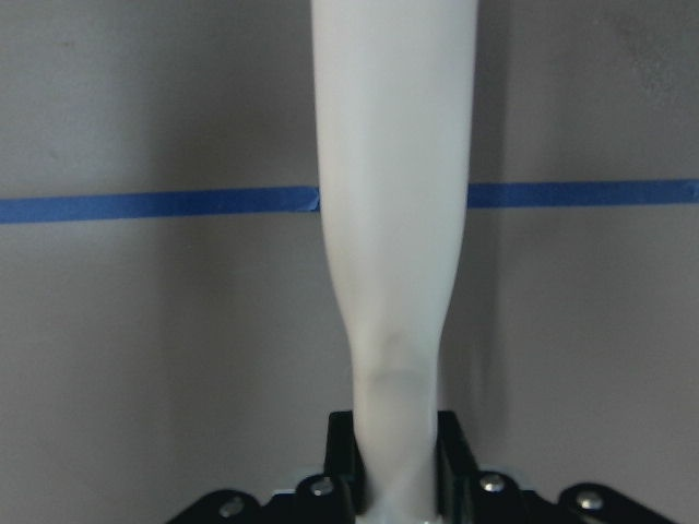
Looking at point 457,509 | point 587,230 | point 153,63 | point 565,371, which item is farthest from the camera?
point 565,371

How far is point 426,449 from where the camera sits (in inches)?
5.41

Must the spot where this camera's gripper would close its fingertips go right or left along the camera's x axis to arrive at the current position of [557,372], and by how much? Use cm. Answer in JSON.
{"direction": "right", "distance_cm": 8.0}

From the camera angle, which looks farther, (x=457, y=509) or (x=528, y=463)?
(x=528, y=463)

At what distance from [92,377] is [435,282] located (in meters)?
0.171

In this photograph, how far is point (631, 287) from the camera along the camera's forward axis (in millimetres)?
216

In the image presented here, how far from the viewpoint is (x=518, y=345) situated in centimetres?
22.4

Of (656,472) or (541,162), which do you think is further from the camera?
(656,472)

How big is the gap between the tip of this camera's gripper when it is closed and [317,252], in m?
0.083

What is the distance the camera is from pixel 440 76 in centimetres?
12.2

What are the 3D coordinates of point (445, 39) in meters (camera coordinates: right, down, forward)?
(0.022, -0.053, 0.120)

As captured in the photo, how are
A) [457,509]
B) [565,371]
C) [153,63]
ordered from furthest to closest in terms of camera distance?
[565,371]
[153,63]
[457,509]

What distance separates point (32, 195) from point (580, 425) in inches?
10.16

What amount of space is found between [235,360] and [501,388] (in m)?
0.121

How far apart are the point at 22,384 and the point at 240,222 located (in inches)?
5.00

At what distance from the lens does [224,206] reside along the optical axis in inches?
7.91

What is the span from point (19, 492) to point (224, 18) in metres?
0.240

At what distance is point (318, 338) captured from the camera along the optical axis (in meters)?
0.221

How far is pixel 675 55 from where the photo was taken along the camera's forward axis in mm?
185

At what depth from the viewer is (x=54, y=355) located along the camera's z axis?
0.726ft

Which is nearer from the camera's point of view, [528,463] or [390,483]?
[390,483]

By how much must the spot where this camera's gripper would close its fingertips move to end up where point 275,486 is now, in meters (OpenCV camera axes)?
(-0.050, 0.051, 0.086)

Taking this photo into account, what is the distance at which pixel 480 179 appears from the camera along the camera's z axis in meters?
0.200

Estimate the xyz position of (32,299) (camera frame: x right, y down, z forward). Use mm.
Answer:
(-135, 15, 213)

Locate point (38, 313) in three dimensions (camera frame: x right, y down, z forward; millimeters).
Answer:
(-133, 21, 215)

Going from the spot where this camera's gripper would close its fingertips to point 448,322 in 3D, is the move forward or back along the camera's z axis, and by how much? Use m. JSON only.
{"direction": "forward", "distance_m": 0.060}

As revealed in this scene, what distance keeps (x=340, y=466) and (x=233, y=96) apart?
0.135 meters
